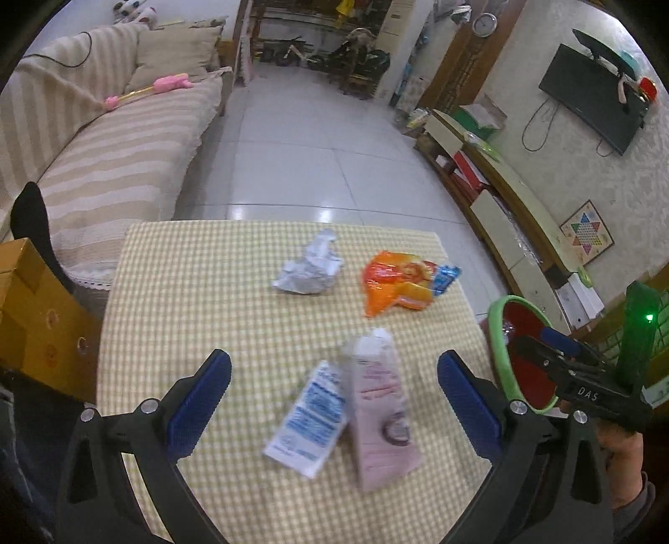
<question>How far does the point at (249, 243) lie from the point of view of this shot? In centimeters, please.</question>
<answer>34.3cm, roughly.</answer>
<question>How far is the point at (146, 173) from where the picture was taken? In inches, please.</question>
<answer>I'd say 17.2in.</answer>
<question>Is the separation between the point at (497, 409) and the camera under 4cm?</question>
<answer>No</answer>
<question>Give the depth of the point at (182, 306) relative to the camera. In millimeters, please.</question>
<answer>The depth is 265mm.</answer>
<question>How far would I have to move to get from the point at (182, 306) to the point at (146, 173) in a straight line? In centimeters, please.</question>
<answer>I get 41.5cm.</answer>
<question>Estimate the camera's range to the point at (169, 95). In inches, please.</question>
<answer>Close to 28.4in.</answer>
